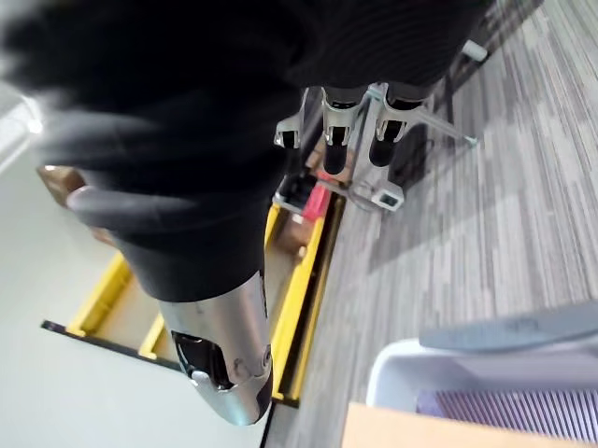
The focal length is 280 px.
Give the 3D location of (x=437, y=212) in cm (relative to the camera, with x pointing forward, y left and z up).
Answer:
(120.5, -61.8, 9.6)

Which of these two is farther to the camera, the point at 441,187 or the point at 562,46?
the point at 441,187

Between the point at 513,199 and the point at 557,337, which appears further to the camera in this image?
the point at 513,199

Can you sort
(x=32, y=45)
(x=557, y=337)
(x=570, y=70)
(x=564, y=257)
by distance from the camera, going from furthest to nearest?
1. (x=570, y=70)
2. (x=564, y=257)
3. (x=557, y=337)
4. (x=32, y=45)

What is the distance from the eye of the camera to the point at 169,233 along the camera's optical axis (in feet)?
0.162

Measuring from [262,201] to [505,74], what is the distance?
5.044 feet

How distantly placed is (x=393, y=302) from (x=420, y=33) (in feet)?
4.210

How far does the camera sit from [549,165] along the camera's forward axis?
805mm

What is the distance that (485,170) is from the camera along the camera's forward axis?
1036 mm

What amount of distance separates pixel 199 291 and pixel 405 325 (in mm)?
1194

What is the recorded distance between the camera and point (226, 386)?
0.065 metres

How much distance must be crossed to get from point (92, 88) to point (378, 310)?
1392 millimetres

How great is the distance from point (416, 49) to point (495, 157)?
1.201m

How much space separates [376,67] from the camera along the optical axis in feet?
0.237

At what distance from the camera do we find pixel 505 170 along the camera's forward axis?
3.115ft

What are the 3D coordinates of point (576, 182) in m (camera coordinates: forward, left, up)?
(0.716, -0.726, 0.134)

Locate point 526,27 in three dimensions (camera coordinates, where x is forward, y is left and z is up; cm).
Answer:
(112.2, -94.8, 84.2)

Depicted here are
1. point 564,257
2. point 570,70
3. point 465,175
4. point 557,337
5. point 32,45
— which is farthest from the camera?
point 465,175

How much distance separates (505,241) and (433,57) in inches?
38.56

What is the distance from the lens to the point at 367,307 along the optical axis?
55.60 inches

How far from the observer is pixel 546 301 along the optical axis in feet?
2.208

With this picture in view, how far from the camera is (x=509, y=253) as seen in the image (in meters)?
0.818

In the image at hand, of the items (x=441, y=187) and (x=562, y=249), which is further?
(x=441, y=187)
